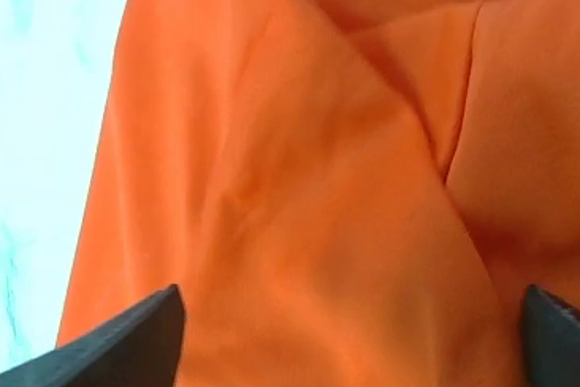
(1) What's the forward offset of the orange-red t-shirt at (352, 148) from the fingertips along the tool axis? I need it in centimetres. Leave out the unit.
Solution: 4.0
